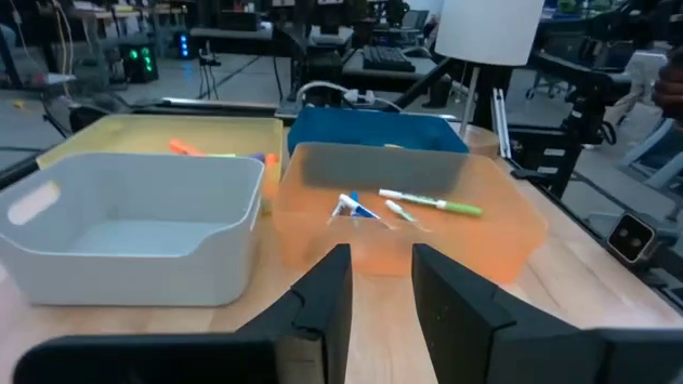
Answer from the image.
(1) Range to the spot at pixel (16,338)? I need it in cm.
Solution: 25.1
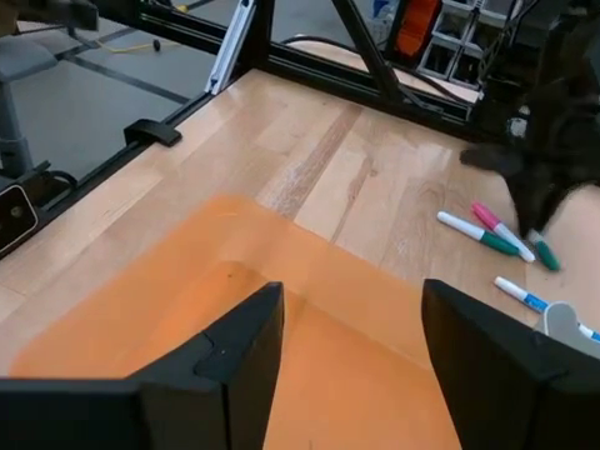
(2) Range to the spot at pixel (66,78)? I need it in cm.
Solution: 207.6
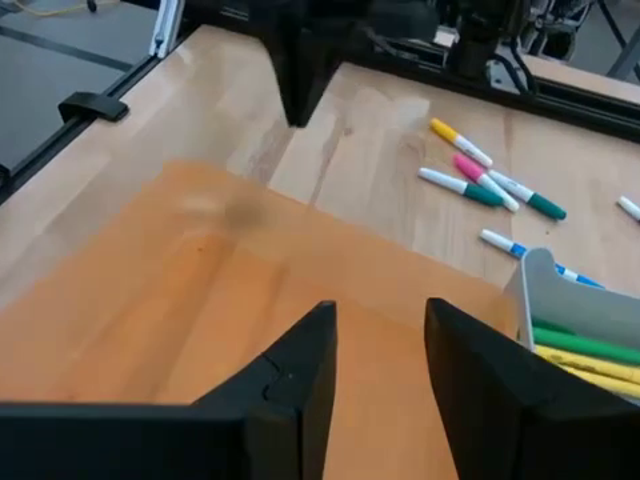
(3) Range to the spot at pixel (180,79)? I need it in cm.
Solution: 49.0
